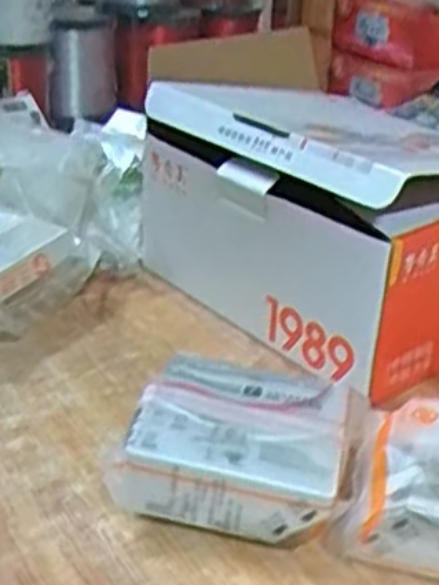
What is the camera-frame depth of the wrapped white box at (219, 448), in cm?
39.5
